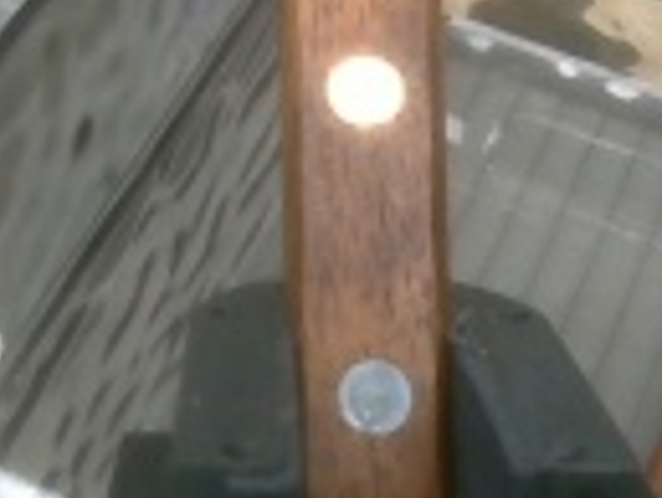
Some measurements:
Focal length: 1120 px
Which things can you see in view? Riveted wooden handle, dark gripper parts, grey ridged surfaces
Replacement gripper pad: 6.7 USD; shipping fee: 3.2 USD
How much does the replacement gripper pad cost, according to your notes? 6.7 USD
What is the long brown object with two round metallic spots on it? It looks like a wooden handle with two metal rivets.
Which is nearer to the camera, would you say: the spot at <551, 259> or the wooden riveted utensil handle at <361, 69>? the wooden riveted utensil handle at <361, 69>
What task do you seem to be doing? Handling a utensil, possibly at a sink
